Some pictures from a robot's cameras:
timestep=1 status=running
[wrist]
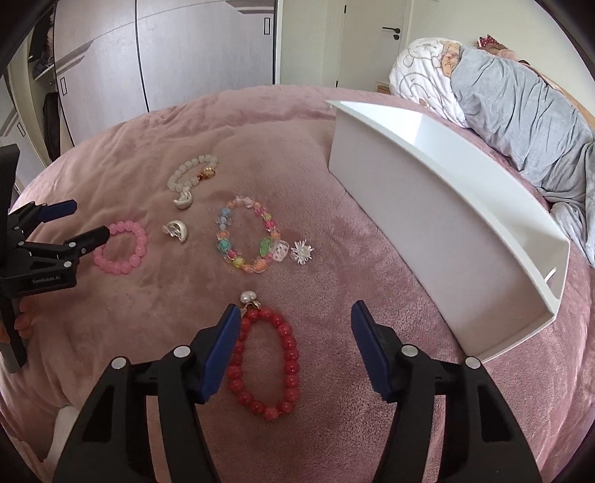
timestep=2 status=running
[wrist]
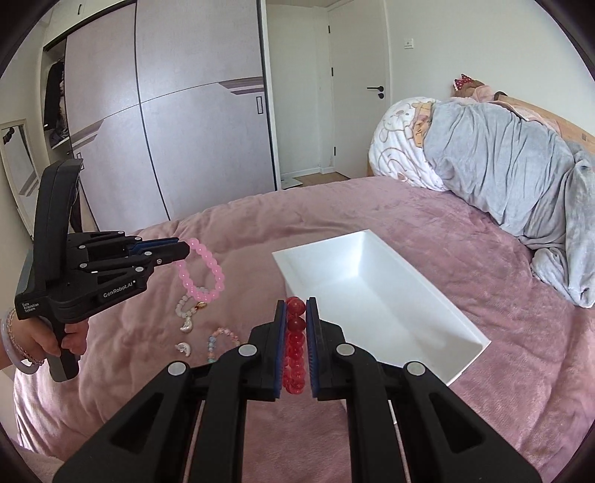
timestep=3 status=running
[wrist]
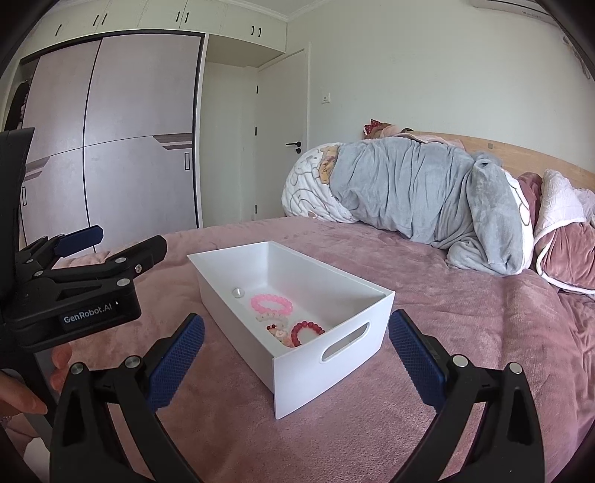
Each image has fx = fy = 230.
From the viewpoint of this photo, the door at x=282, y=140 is 2.120 m away.
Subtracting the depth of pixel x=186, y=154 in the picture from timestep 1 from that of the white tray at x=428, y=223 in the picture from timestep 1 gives -0.123 m.
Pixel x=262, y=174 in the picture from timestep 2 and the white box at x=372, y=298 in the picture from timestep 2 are 1.561 m apart.
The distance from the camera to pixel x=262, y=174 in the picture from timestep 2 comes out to 1.741 m.
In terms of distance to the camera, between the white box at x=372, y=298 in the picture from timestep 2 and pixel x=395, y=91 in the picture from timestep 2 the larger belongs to pixel x=395, y=91 in the picture from timestep 2.
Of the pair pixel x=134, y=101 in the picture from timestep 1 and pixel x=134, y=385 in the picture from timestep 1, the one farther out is pixel x=134, y=101 in the picture from timestep 1.
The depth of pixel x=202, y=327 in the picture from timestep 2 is 0.344 m.
